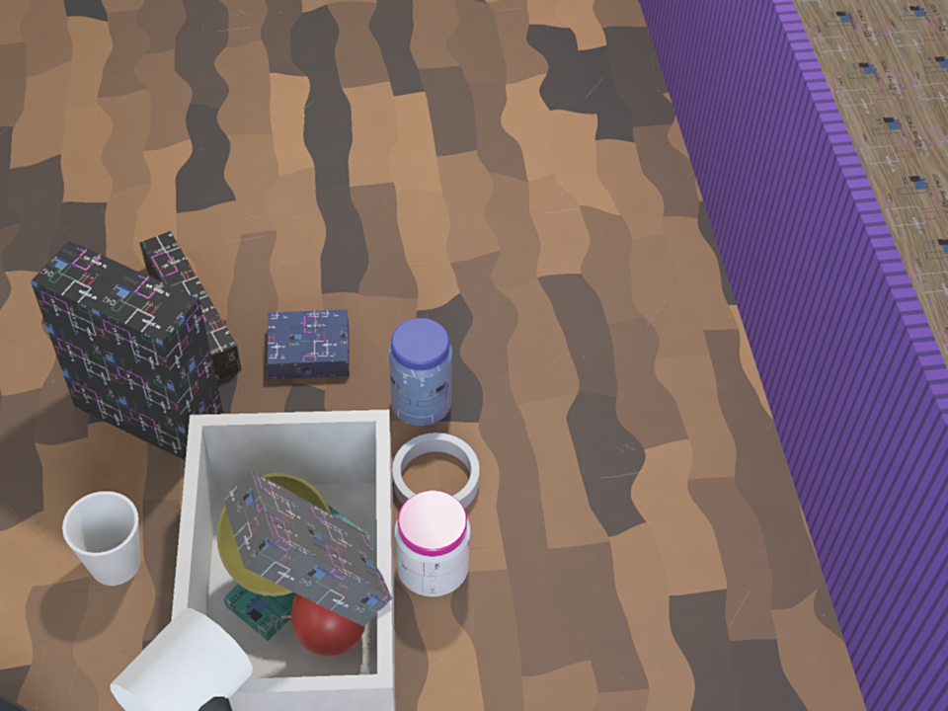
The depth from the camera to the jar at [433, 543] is 1.37 m.
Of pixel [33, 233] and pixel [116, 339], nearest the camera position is pixel [116, 339].
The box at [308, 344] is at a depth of 1.60 m.
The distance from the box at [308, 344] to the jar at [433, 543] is 0.33 m.
